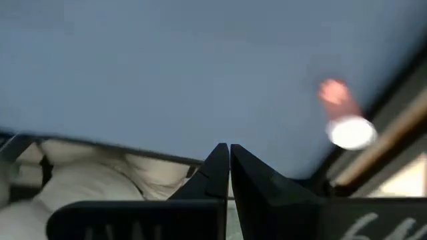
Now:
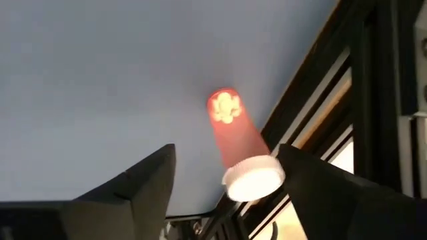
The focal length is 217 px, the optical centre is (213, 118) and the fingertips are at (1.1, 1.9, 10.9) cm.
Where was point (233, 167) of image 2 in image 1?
[335, 120]
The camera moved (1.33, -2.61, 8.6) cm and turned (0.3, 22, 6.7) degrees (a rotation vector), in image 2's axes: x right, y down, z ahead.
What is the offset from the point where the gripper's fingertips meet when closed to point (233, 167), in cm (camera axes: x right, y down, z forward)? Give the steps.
In image 1: (335, 120)
Lens distortion: small
Corrected for the turn = (335, 120) rotated by (-0.3, -22, -6.7) degrees = (241, 113)
Disparity in y = 113 - 167 = -54 px
Pixels from centre = 113 - 118 = -5 px
Depth = (focal length · move down - pixels from centre · move ahead) / disparity = (217 · (-2.61) - (-5) · 8.6) / (-54) = (-566.37 - (-43)) / (-54) = -523.37 / (-54) = 9.7 cm
Right of the camera = (x - centre x) · depth / focal length = (233 - 213) · 9.7 / 217 = 0.9 cm
Down from the camera = (y - centre y) · depth / focal length = (167 - 118) · 9.7 / 217 = 2.2 cm
Offset = (right, down, depth) - fingertips = (0.9, 2.2, 9.7) - (1.1, 1.9, 10.9) = (-0.2, 0.3, -1.2) cm
Is that point where the fingertips would close? yes
